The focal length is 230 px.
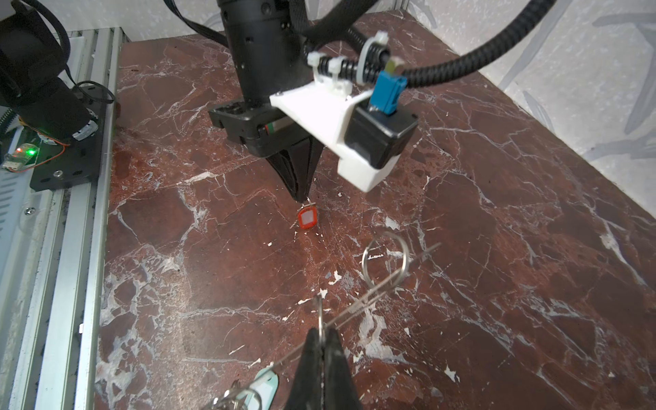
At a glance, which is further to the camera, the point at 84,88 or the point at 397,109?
the point at 84,88

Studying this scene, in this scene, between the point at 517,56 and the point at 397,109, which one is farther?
the point at 517,56

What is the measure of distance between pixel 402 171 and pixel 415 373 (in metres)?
0.241

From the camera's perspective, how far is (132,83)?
1.382 ft

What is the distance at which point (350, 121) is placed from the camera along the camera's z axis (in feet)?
0.447

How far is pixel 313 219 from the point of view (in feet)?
0.940

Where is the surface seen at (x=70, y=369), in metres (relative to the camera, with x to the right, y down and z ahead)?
(-0.229, 0.140, 0.212)

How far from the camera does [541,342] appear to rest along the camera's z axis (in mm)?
244

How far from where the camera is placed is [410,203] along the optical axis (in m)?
0.322

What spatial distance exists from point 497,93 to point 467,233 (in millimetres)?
341

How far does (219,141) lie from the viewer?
0.360 metres

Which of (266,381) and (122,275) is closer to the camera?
(266,381)

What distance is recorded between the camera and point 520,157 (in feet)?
1.246

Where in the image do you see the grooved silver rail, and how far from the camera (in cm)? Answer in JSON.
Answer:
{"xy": [67, 248], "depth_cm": 26.5}

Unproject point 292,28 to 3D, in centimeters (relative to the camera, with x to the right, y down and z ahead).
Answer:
(-1.8, -11.3, 15.6)

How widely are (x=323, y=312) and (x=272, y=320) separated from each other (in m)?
0.054

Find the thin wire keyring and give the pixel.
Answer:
(363, 262)

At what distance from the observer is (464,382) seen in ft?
0.730

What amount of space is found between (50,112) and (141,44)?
0.290 m
